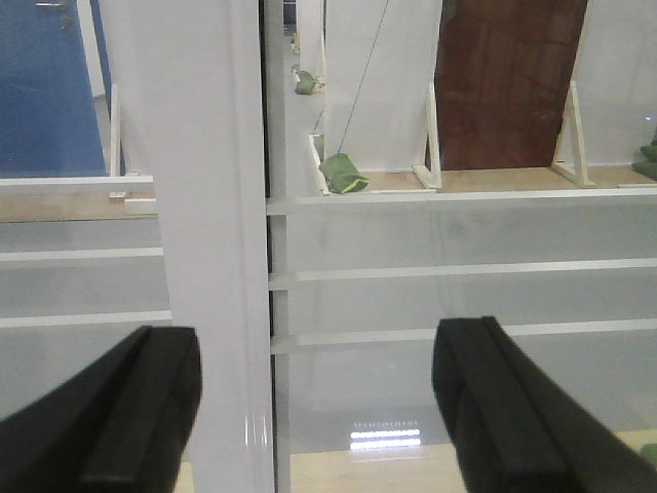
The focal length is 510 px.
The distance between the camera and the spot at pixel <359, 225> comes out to 40 centimeters.
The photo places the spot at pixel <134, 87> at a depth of 39 centimeters.
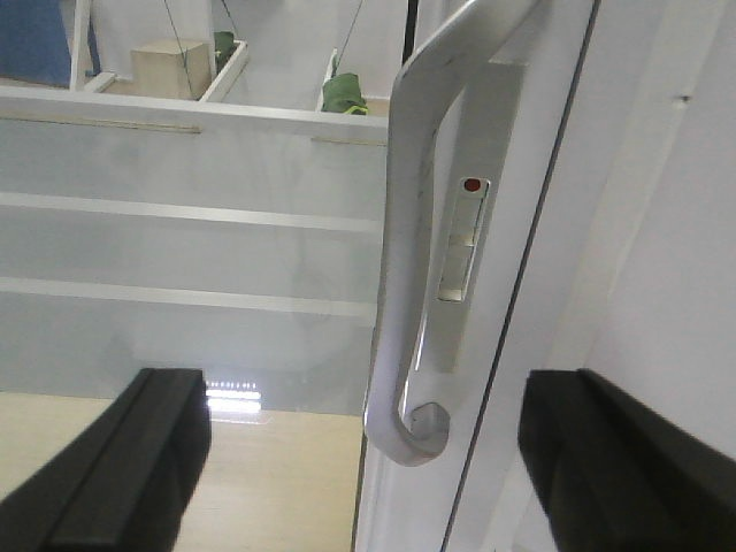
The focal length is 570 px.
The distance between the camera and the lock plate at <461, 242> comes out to 34 centimeters.
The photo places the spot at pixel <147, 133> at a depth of 32 centimeters.
